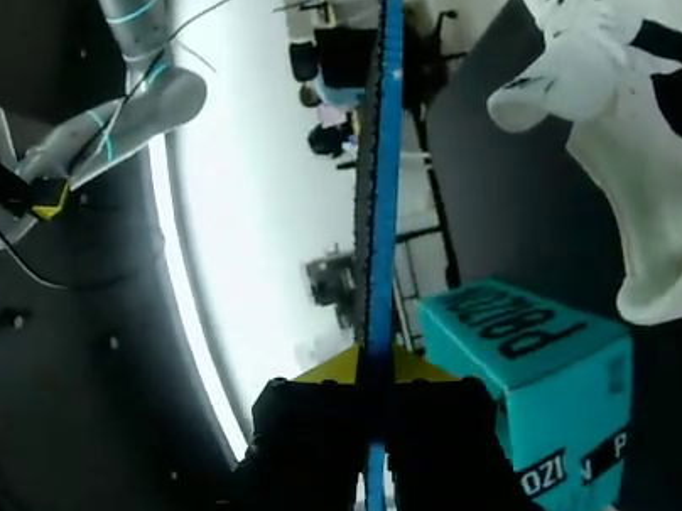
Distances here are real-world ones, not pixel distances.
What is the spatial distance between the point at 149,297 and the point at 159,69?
2.94m

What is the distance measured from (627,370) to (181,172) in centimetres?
353.5

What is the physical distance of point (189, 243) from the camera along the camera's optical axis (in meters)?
3.22

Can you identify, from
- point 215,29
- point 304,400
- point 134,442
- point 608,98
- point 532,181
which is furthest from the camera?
point 215,29

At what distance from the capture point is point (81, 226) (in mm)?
2587

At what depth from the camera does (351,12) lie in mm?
2820

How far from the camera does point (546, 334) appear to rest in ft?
1.12

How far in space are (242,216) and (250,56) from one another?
1.57 meters

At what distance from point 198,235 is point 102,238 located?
967 mm

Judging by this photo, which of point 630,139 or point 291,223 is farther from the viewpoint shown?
point 291,223

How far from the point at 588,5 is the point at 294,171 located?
10.173ft

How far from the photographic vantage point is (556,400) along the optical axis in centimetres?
27.0

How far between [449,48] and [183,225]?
2.79 metres

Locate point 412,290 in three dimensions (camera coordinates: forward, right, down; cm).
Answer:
(326.1, 66.0, 33.6)

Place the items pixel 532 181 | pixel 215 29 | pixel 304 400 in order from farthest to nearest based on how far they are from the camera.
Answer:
1. pixel 215 29
2. pixel 532 181
3. pixel 304 400

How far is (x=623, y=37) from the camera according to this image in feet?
0.42

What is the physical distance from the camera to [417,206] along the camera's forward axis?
3177 millimetres

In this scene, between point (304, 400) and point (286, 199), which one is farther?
point (286, 199)

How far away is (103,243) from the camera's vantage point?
108.97 inches

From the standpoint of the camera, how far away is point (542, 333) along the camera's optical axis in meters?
0.35

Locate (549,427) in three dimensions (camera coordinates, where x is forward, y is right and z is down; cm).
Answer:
(27.2, 19.2, 17.4)

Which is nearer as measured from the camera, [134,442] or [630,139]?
[630,139]

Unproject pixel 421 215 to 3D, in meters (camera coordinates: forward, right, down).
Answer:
(3.187, 0.731, -0.366)
